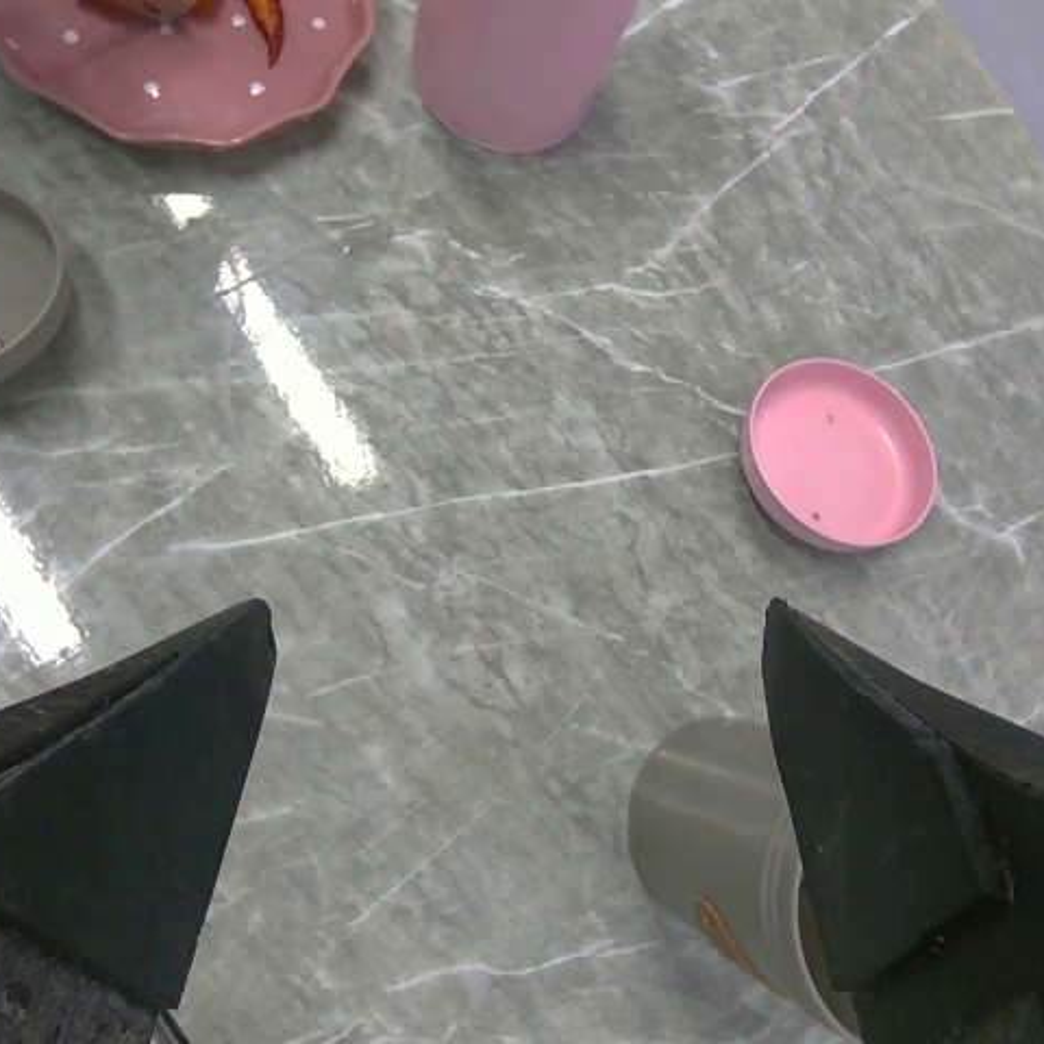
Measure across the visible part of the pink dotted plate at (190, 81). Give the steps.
Actual size ≈ 15.2 cm
Edges: (11, 73), (344, 73)
Size in pixels = 344 - 11 = 333 px
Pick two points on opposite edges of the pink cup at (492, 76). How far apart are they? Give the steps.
Actual size ≈ 9.8 cm
Edges: (416, 76), (603, 76)
Size in pixels = 603 - 416 = 187 px
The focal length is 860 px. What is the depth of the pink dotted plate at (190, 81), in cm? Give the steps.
Distance = focal length · actual size / size in pixels = 860 · 15.2 / 333 = 39.3 cm
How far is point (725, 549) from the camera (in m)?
0.468
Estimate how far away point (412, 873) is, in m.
0.401
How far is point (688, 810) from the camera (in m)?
0.375
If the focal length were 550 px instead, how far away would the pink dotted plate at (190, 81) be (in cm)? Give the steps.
Distance = focal length · actual size / size in pixels = 550 · 15.2 / 333 = 25.1 cm
